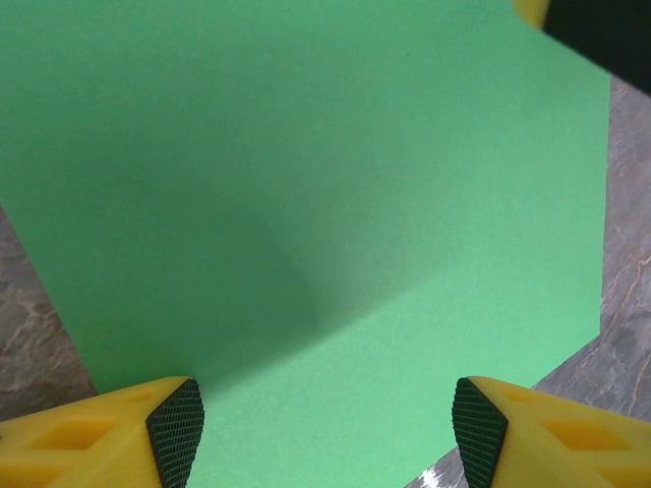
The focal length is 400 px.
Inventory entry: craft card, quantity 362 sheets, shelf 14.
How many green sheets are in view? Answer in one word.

One

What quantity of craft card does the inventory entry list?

The entry lists 362 sheets of craft card.

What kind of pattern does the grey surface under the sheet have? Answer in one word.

Marbled

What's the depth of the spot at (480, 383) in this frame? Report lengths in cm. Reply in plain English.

Seen from the camera, the spot at (480, 383) lies at a depth of 8.2 cm.

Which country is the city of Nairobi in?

Nairobi is in Kenya.

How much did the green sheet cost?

The photo can't show what the green sheet cost, so I can't tell.

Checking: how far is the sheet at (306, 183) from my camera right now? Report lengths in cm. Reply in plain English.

The camera sees the sheet at (306, 183) at a depth of 9.6 cm.

